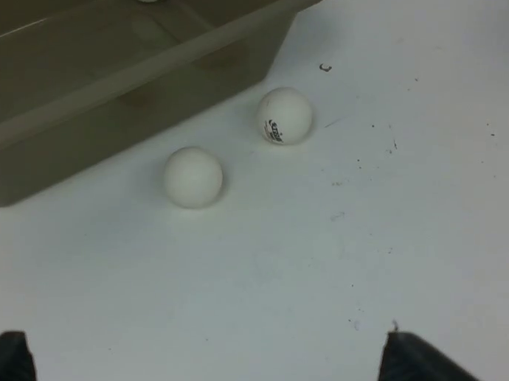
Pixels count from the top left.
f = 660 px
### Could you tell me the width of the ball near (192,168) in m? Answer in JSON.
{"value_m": 0.038}

